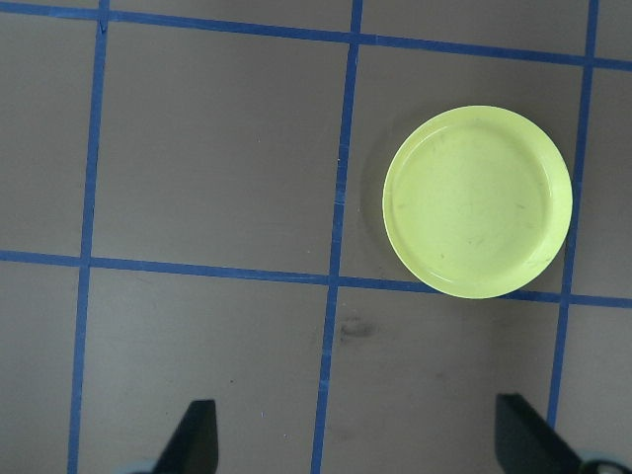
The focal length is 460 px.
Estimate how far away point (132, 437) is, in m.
0.458
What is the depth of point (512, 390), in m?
0.469
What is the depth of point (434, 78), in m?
0.449
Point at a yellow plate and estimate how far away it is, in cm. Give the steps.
Pixel: (477, 202)
Edge pixels: (476, 106), (476, 297)
Size in the image = 297 - 106 = 191 px
True size ~ 18.6 cm
Depth = focal length * true size / size in the image = 460 * 18.6 / 191 = 44.8 cm
